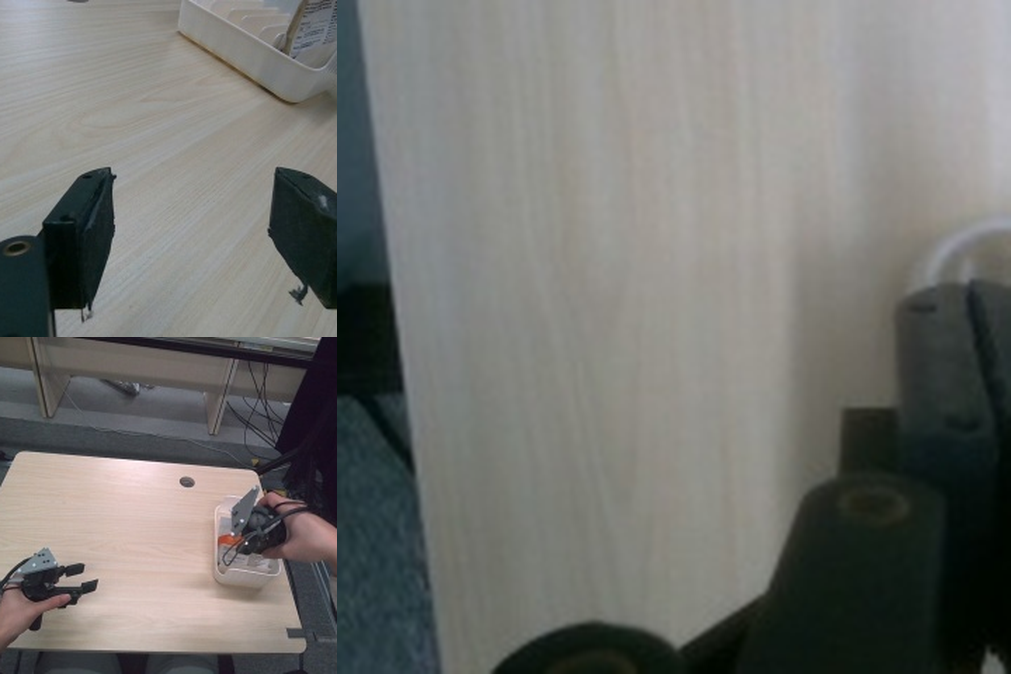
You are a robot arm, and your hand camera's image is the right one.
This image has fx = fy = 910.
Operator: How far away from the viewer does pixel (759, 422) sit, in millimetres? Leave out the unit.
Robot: 304
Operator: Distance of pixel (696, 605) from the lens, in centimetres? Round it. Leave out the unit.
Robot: 32
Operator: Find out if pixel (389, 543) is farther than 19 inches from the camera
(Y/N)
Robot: Y
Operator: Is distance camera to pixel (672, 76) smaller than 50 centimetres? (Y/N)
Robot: Y
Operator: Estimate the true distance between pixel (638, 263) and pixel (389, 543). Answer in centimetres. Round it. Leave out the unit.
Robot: 74
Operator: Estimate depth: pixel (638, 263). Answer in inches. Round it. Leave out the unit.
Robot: 12
